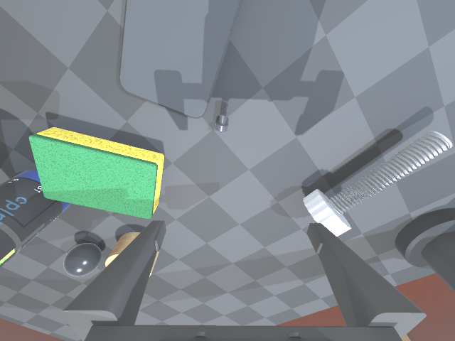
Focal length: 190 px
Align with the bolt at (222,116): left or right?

left

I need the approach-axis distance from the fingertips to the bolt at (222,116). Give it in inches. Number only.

2.9

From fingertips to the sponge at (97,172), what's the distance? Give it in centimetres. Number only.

13.8

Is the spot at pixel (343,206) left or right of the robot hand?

right

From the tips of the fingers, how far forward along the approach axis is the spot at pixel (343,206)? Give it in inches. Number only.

2.0

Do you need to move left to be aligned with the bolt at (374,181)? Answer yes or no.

no

